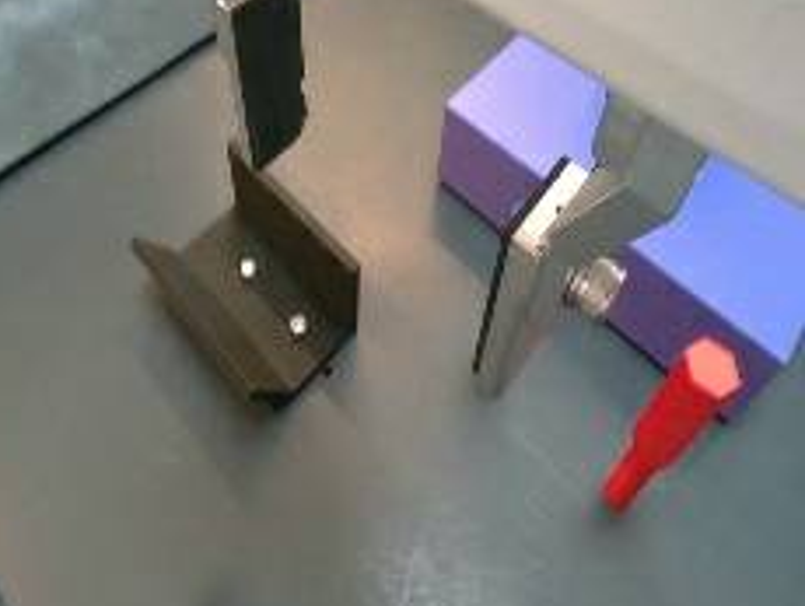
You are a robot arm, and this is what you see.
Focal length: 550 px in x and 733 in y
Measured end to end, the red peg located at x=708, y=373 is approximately 95 mm.
